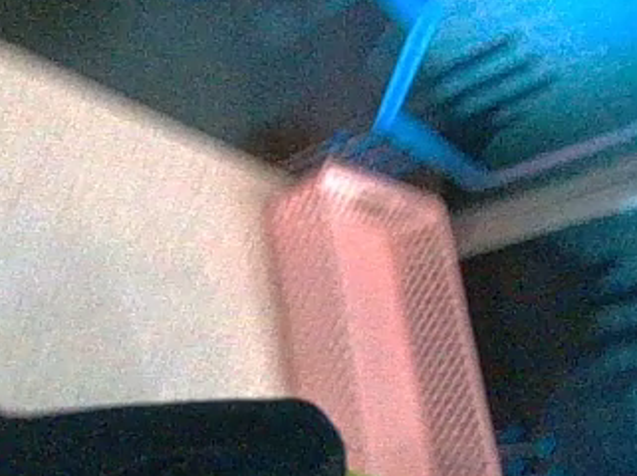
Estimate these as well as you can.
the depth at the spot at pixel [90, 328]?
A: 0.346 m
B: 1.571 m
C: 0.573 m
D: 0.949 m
C

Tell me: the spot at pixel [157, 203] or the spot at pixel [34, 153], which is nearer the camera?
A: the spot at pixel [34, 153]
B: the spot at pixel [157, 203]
A

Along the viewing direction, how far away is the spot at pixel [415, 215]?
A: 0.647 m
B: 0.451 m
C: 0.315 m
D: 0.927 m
D

